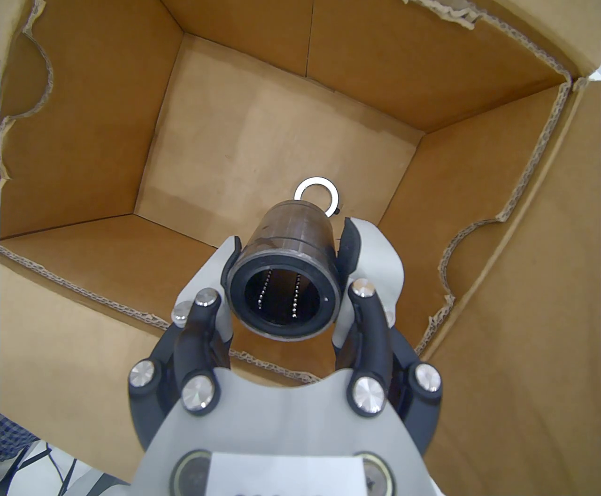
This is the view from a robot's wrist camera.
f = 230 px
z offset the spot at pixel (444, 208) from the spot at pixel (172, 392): 9 centimeters
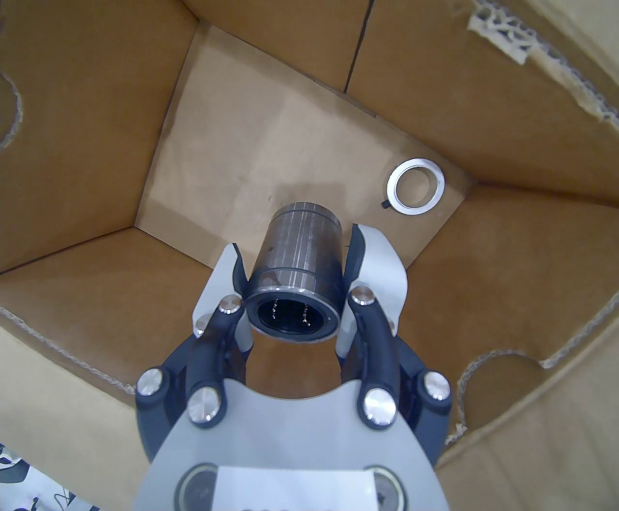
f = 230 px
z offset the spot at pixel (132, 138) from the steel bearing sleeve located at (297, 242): 8 centimeters
